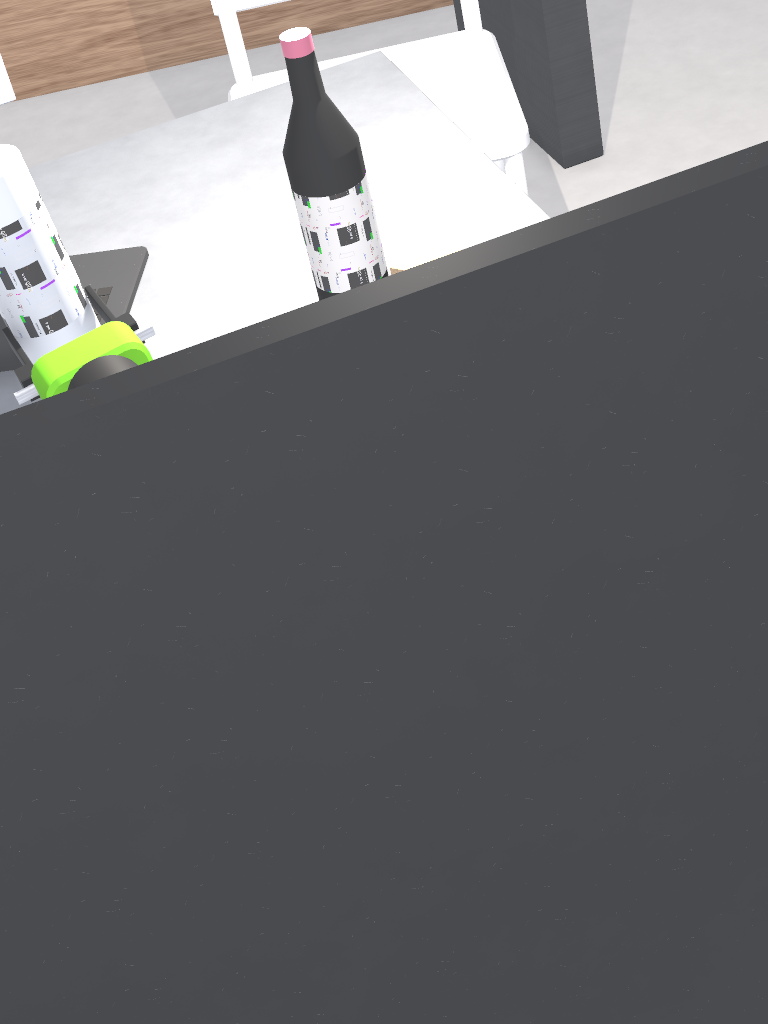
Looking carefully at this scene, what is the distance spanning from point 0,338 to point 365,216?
401 millimetres

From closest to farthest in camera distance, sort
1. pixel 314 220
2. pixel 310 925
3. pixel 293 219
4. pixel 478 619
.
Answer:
1. pixel 478 619
2. pixel 310 925
3. pixel 314 220
4. pixel 293 219

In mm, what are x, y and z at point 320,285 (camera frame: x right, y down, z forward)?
(-65, -231, 1697)

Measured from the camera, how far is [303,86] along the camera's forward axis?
157.0 cm

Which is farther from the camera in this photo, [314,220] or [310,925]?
[314,220]

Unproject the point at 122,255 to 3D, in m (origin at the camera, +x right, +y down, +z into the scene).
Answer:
(-0.297, -0.292, 1.895)

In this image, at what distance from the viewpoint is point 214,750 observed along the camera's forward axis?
0.834 meters

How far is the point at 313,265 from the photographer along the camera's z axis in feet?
5.532

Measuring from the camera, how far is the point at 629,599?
0.876 metres

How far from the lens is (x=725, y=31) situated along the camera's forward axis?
3569mm

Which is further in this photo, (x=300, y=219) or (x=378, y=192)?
(x=378, y=192)

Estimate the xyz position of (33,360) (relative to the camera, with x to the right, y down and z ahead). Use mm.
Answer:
(-314, -136, 1492)

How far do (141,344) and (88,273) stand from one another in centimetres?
53.8

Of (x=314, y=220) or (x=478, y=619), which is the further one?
(x=314, y=220)

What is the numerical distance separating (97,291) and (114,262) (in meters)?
0.061

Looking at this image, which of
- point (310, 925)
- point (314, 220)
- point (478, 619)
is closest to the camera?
point (478, 619)

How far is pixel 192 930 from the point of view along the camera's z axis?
90.1cm

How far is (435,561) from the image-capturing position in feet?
2.674

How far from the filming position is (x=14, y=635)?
753 millimetres

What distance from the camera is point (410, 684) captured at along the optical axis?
2.806 feet

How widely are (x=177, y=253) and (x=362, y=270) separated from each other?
12.40 inches

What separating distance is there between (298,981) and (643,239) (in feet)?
1.548

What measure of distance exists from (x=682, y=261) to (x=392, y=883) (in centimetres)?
38.9
